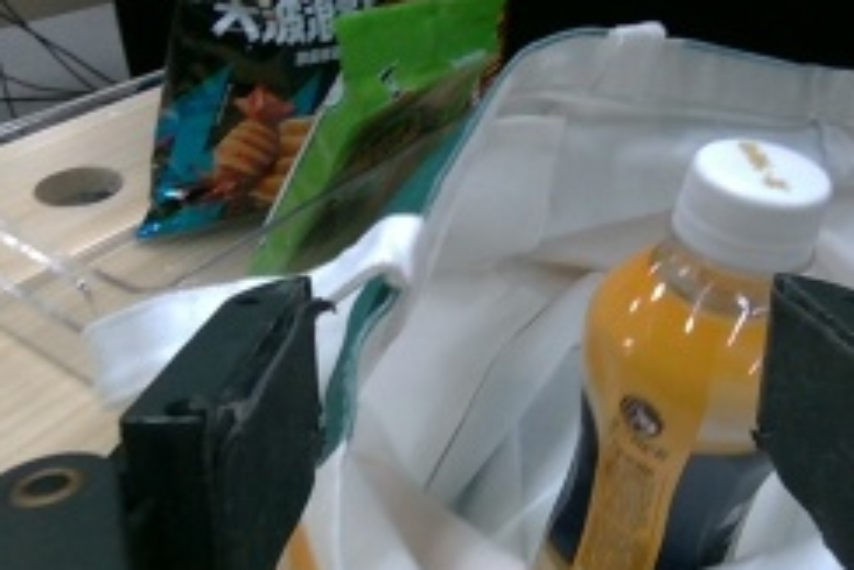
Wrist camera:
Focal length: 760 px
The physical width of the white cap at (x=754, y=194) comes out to 28 mm.
